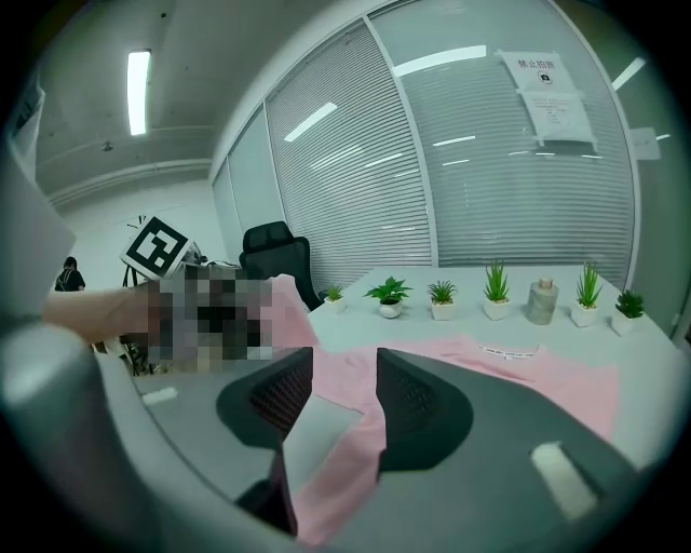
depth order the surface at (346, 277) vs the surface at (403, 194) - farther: surface at (346, 277)
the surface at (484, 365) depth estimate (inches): 8
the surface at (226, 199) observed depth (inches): 81
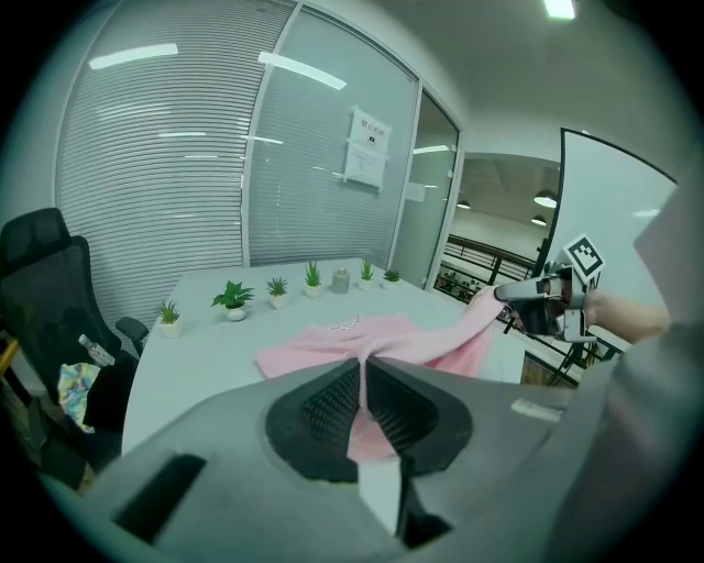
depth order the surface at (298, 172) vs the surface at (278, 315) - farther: surface at (298, 172)
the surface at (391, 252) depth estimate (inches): 57
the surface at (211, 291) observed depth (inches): 19
